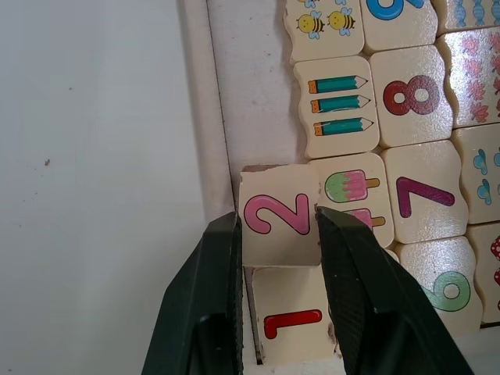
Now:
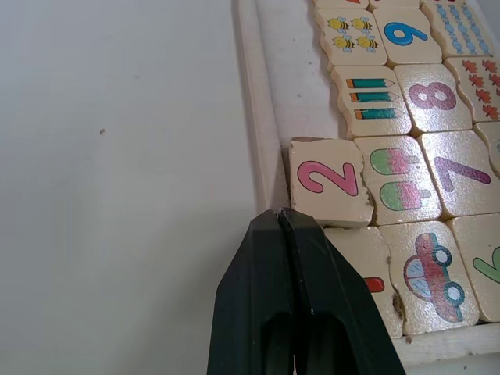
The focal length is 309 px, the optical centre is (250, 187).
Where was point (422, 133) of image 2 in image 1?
[389, 148]
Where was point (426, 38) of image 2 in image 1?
[421, 4]
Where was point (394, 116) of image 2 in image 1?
[360, 129]
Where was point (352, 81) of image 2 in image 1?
[316, 83]
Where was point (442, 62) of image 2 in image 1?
[434, 43]
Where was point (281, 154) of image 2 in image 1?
[231, 182]
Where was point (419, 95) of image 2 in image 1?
[395, 96]
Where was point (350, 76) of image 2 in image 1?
[313, 76]
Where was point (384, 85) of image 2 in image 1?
[354, 85]
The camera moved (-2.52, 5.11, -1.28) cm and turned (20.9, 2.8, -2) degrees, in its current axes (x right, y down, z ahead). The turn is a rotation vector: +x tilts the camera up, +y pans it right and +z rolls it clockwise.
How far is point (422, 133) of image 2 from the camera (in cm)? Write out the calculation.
Match in image 1: (389, 148)
Lens distortion: small
With the camera's turn undone = (389, 148) rotated by (-20.9, -2.8, 2) degrees = (373, 267)
Parallax in y = 267 − 133 = 134 px
Pixels from centre = 267 − 187 = 80 px
Depth = (focal length × move down − pixels from centre × move ahead) ÷ parallax = (309 × 5.11 − 80 × (-1.28)) ÷ 134 = (1578.99 − (-102.4)) ÷ 134 = 1681.39 ÷ 134 = 12.5 cm
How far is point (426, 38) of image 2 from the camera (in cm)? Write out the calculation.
Match in image 1: (421, 4)
Lens distortion: small
With the camera's turn undone = (421, 4) rotated by (-20.9, -2.8, 2) degrees = (386, 141)
Parallax in y = 141 − 38 = 103 px
Pixels from centre = 141 − 187 = -46 px
Depth = (focal length × move down − pixels from centre × move ahead) ÷ parallax = (309 × 5.11 − (-46) × (-1.28)) ÷ 103 = (1578.99 − 58.88) ÷ 103 = 1520.11 ÷ 103 = 14.8 cm
